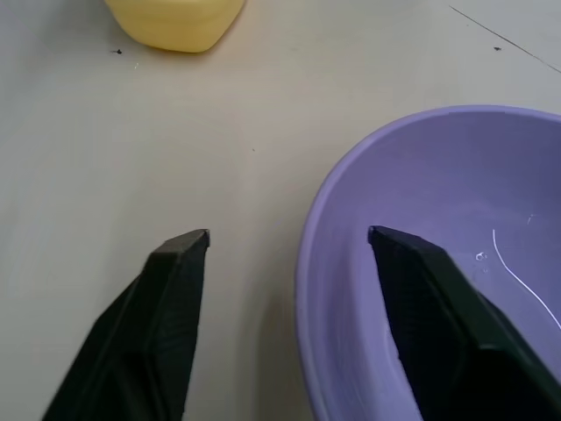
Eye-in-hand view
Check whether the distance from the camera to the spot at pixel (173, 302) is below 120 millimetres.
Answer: yes
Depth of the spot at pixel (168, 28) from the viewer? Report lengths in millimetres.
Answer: 170
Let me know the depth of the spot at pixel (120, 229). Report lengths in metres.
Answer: 0.140
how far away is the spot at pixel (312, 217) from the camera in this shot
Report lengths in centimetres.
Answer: 8.7
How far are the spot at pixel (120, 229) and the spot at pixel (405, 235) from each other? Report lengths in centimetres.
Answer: 11.0
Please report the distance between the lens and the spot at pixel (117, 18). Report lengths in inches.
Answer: 6.9
